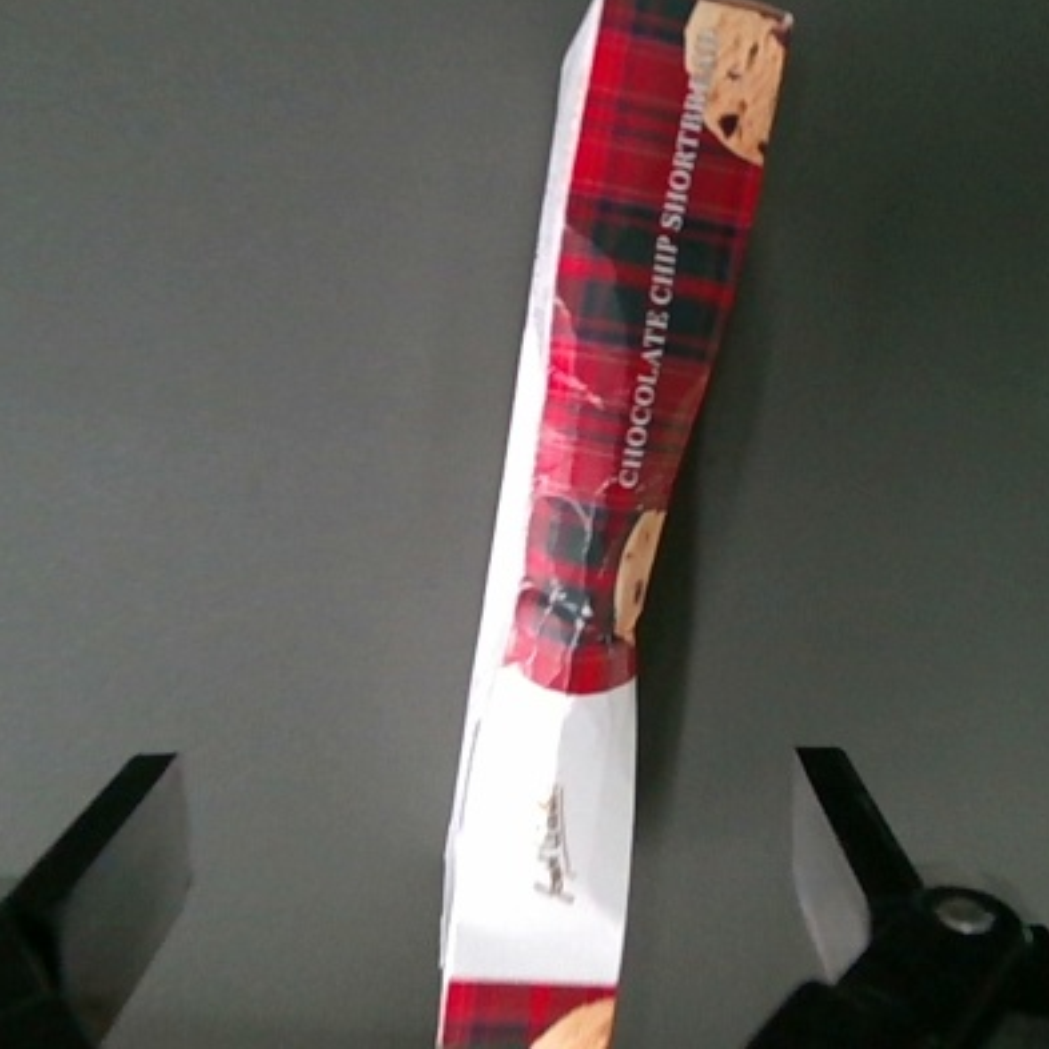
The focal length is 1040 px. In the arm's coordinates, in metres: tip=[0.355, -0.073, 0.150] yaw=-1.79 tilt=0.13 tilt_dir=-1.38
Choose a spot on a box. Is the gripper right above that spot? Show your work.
Box: pixel (620, 513)
Where the gripper would land: (459, 560)
Offset right in the image ≈ 0.032 m
Offset up in the image ≈ 0.026 m
Image right, in the arm's axes = (cos(yaw), sin(yaw)) = (cos(-1.79), sin(-1.79)) = (-0.217, -0.976)
Image up, in the arm's axes = (-sin(yaw), cos(yaw)) = (0.976, -0.217)
Move = offset right · image right + offset up · image up = 0.032 · (-0.217, -0.976) + 0.026 · (0.976, -0.217) = (0.018, -0.037) m
Target = tip + move = (0.355, -0.073) + (0.018, -0.037) = (0.373, -0.110) m
Distance to move = √(0.018² + (-0.037)²) = 0.041 m
Lined up (within 0.02 m)? 0.041 ≥ 0.02, so no
